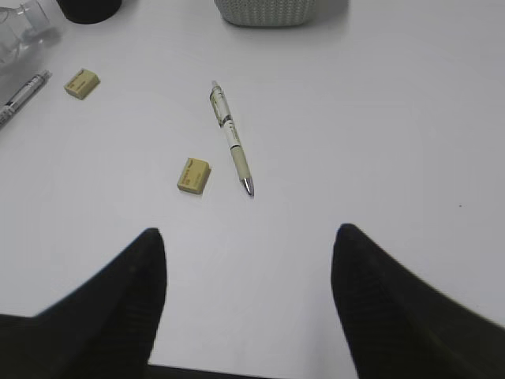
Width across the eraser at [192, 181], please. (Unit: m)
0.024 m

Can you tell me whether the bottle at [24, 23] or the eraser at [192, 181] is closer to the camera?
The eraser

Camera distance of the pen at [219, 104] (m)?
0.416 m

